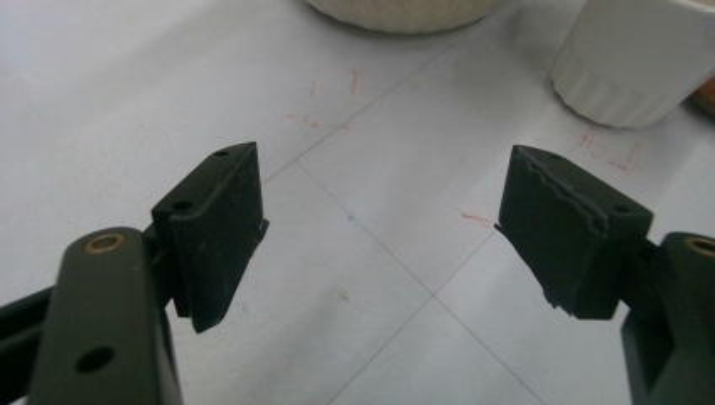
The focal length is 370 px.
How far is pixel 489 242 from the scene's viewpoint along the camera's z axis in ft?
0.538

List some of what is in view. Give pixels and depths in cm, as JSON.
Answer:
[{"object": "cup", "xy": [633, 68], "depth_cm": 15.6}]

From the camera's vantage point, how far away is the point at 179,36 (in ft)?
0.746

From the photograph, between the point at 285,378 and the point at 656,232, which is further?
the point at 656,232

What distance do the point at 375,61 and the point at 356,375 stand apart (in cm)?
16.8

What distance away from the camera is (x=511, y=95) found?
20.2 cm

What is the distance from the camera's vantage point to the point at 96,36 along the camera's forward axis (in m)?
0.228

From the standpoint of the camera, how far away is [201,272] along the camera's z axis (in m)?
0.078

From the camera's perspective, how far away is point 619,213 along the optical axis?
7.3 centimetres

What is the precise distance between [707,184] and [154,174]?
26.9 centimetres

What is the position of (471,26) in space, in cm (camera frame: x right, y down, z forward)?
(7.1, -11.0, 22.7)

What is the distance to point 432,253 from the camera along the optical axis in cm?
16.2

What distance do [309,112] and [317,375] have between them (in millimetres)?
130

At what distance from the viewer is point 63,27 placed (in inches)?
9.12

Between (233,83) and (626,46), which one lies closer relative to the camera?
(626,46)

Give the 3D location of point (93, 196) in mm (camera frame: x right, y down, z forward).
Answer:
(-128, -3, 175)

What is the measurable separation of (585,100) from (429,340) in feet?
0.459

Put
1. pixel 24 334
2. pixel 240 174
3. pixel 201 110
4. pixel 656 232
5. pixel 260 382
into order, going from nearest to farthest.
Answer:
1. pixel 24 334
2. pixel 240 174
3. pixel 260 382
4. pixel 656 232
5. pixel 201 110
